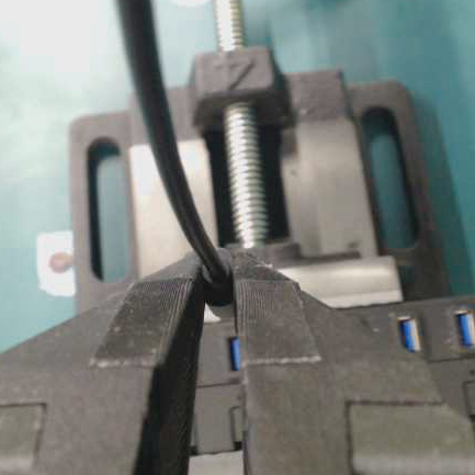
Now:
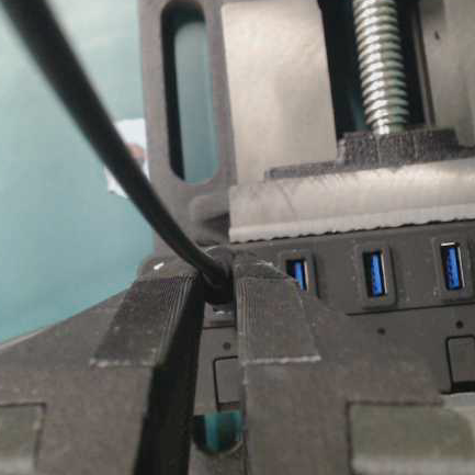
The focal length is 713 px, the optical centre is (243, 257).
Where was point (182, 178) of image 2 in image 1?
[101, 279]
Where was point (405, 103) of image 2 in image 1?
[266, 224]
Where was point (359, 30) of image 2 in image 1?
[232, 169]
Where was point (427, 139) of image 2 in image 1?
[279, 251]
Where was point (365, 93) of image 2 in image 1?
[234, 216]
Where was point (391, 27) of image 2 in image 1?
[256, 168]
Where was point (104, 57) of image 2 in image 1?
[41, 183]
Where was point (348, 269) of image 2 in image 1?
[217, 349]
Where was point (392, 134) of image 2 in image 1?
[254, 247]
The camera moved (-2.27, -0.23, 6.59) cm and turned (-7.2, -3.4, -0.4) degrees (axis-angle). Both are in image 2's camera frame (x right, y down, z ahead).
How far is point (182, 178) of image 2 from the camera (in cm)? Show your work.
Same point in image 1: (101, 279)
Lens distortion: small
Without the rotation = (101, 279) rotated by (7.2, 3.4, 0.4) degrees = (144, 189)
Parallax in x = 144 - 182 = -38 px
Pixels from centre = 144 - 243 = -99 px
Depth = (focal length * move right - pixels from centre * move ahead) / parallax = (713 * (-2.27) - (-99) * 6.59) / (-38) = (-1618.51 - (-652.41)) / (-38) = -966.1 / (-38) = 25.4 cm
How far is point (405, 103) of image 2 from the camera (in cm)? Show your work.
Same point in image 1: (266, 224)
Lens distortion: small
Without the rotation = (266, 224) rotated by (7.2, 3.4, 0.4) degrees = (310, 133)
Parallax in x = 310 - 405 = -95 px
Pixels from centre = 310 - 243 = 67 px
Depth = (focal length * move right - pixels from centre * move ahead) / parallax = (713 * (-2.27) - 67 * 6.59) / (-95) = (-1618.51 - 441.53) / (-95) = -2060.04 / (-95) = 21.7 cm
